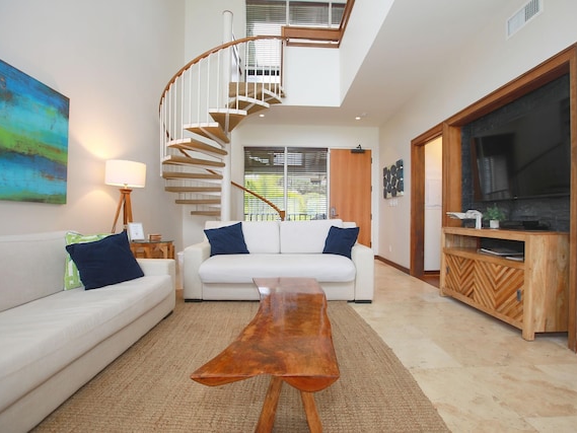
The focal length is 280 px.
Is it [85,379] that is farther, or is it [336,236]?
[336,236]

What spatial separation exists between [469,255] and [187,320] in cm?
261

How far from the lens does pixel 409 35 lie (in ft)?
8.91

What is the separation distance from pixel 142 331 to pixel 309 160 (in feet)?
15.1

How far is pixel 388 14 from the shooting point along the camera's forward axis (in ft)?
8.00

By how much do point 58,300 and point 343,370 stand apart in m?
1.69

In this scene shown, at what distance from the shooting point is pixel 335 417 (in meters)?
1.18

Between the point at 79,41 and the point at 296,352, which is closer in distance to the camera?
the point at 296,352

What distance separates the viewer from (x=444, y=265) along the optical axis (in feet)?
9.81

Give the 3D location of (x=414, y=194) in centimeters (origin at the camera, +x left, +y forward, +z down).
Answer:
(-188, 402, -33)

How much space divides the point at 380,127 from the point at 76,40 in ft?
16.0

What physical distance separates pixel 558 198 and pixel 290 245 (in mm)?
2517

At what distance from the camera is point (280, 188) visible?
5.79m

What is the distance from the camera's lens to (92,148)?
2.83 meters

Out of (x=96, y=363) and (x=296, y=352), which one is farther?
(x=96, y=363)

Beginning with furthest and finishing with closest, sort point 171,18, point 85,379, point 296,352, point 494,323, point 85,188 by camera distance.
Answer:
point 171,18, point 85,188, point 494,323, point 85,379, point 296,352

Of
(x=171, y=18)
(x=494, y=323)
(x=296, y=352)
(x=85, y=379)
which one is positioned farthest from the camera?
(x=171, y=18)

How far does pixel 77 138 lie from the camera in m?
2.63

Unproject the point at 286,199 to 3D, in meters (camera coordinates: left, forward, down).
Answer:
(0.03, 5.79, -0.36)

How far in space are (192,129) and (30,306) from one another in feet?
9.18

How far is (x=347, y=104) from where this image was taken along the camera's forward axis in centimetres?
449

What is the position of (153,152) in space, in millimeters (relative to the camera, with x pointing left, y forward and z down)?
(1958, 4101, -933)

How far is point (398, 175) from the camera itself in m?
4.56
